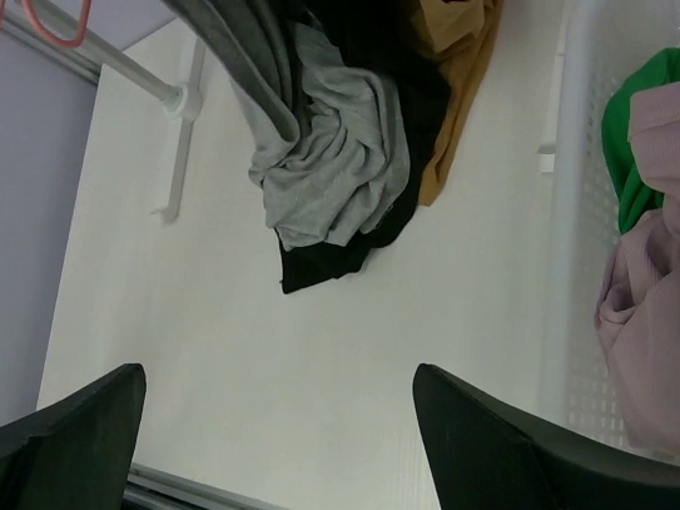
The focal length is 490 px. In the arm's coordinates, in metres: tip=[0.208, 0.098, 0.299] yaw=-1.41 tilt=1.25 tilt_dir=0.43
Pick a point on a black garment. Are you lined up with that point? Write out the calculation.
Black garment: pixel (361, 28)
Spot straight below the gripper: (525, 413)
Offset right in the image ≈ -0.054 m
Offset up in the image ≈ 0.304 m
Image right, in the arm's axes = (cos(yaw), sin(yaw)) = (cos(-1.41), sin(-1.41)) = (0.160, -0.987)
Image up, in the arm's axes = (-sin(yaw), cos(yaw)) = (0.987, 0.160)
Move = offset right · image right + offset up · image up = -0.054 · (0.160, -0.987) + 0.304 · (0.987, 0.160) = (0.291, 0.102) m
Target = tip + move = (0.208, 0.098) + (0.291, 0.102) = (0.499, 0.200) m
Distance to move = √(0.291² + 0.102²) = 0.308 m
Lined up (within 0.02 m)? 0.308 ≥ 0.02, so no
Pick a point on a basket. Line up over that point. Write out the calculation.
Basket: pixel (614, 34)
Spot straight below the gripper: (525, 413)
Offset right in the image ≈ 0.103 m
Offset up in the image ≈ 0.219 m
Image right, in the arm's axes = (cos(yaw), sin(yaw)) = (cos(-1.41), sin(-1.41)) = (0.160, -0.987)
Image up, in the arm's axes = (-sin(yaw), cos(yaw)) = (0.987, 0.160)
Move = offset right · image right + offset up · image up = 0.103 · (0.160, -0.987) + 0.219 · (0.987, 0.160) = (0.233, -0.067) m
Target = tip + move = (0.208, 0.098) + (0.233, -0.067) = (0.441, 0.031) m
Distance to move = √(0.233² + (-0.067)²) = 0.242 m
Lined up before moving (within 0.02 m)? 0.242 ≥ 0.02, so no
